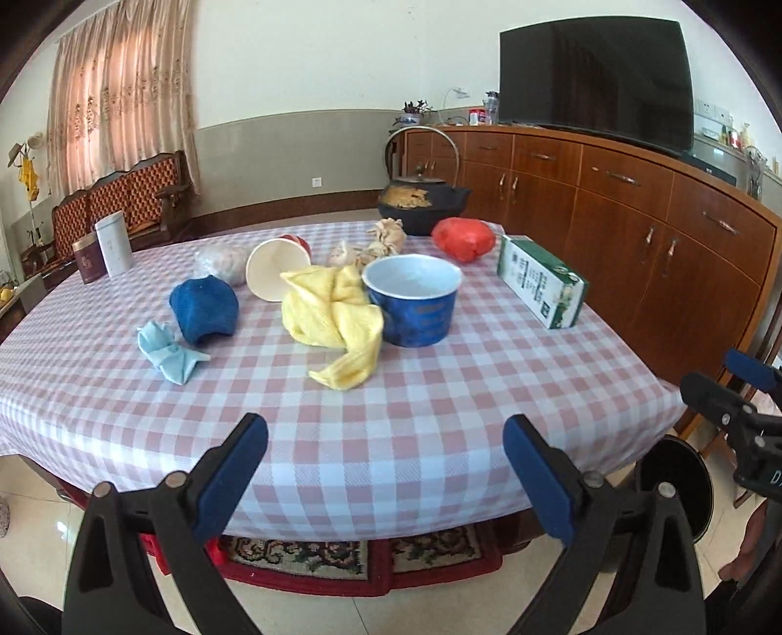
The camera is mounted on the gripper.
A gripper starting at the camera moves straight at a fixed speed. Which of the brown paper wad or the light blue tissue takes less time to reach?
The light blue tissue
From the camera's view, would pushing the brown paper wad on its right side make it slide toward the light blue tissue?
Yes
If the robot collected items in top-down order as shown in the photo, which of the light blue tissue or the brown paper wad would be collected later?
The light blue tissue
